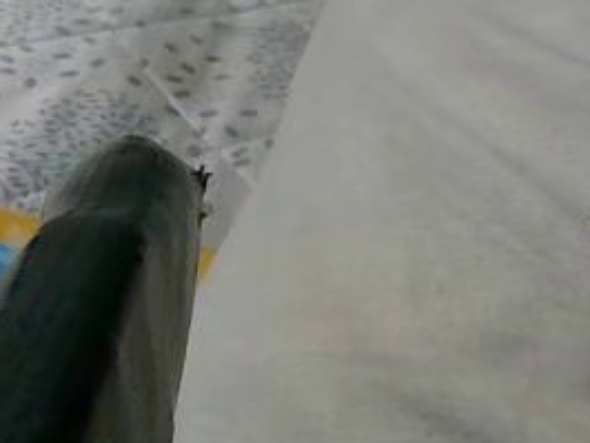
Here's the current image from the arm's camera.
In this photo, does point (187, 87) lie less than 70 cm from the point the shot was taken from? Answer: Yes
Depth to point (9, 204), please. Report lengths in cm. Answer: 32 cm
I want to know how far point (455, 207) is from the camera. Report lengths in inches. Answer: 6 in
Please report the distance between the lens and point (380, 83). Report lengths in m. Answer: 0.20 m
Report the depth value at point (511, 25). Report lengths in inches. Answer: 7 in
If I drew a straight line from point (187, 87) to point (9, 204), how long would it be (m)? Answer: 0.11 m
